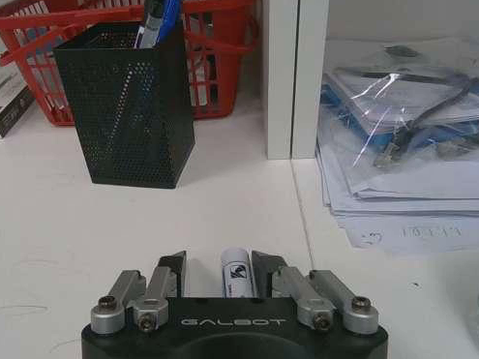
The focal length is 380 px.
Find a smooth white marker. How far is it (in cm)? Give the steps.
Pixel: (234, 273)
Opposite edges: (221, 274), (250, 272)
Size in pixels = √((250 - 221)² + (274 - 272)²) = 29 px
True size ≈ 1.6 cm
Depth = focal length · true size / size in pixels = 380 · 1.6 / 29 = 21.0 cm
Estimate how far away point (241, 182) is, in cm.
29.7
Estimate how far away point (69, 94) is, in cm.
26.6
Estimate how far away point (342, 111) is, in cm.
32.2
